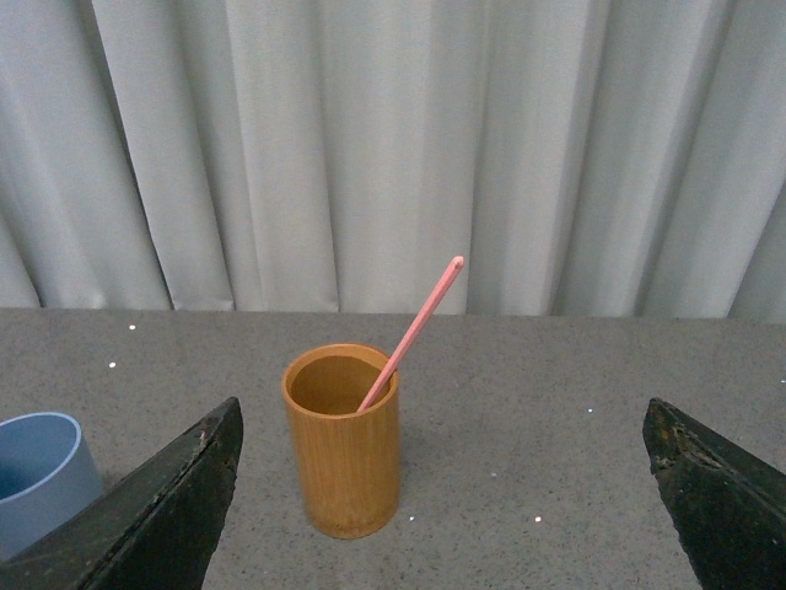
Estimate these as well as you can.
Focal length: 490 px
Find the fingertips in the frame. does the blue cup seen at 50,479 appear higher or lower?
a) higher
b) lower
b)
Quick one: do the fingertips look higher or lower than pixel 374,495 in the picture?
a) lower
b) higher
b)
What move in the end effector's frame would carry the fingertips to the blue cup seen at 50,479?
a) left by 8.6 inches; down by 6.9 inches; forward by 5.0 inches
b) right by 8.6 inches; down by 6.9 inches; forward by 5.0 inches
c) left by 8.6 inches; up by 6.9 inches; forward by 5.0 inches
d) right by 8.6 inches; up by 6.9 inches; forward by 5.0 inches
a)
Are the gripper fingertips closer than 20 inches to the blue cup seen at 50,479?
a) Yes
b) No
a)
